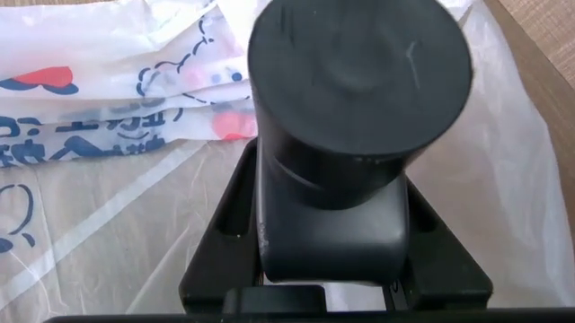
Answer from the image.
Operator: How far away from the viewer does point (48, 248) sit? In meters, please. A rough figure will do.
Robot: Close to 0.15m.
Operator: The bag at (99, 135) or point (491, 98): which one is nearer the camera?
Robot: The nearer one is the bag at (99, 135).
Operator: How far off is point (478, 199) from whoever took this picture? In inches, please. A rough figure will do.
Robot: 7in, roughly.
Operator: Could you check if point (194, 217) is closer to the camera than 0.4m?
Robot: yes
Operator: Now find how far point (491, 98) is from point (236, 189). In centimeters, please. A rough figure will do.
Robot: Just about 20cm.
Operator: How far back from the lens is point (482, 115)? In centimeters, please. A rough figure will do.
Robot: Maybe 20cm.
